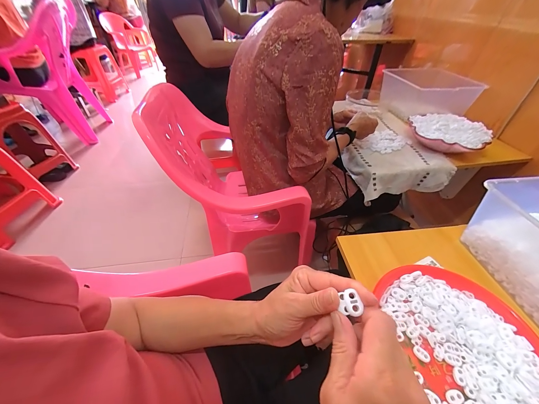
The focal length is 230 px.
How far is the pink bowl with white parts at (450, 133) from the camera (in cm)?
77.0
